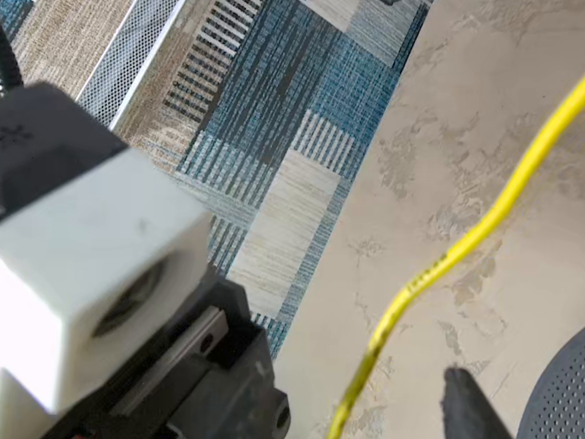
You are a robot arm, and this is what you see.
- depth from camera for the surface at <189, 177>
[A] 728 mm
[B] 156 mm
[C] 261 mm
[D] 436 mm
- [A] 728 mm
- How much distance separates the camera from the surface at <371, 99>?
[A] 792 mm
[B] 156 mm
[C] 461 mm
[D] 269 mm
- [A] 792 mm
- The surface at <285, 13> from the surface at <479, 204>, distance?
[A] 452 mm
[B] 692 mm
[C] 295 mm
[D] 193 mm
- [A] 452 mm
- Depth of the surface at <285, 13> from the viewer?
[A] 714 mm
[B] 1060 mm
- [A] 714 mm
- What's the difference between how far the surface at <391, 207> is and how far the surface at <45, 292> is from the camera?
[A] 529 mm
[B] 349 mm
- [A] 529 mm
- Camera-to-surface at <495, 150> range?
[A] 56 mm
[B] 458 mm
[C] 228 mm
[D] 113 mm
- [B] 458 mm
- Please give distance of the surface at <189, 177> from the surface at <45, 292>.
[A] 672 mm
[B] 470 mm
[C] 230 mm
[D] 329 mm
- [A] 672 mm
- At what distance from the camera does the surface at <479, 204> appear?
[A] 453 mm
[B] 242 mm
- [A] 453 mm
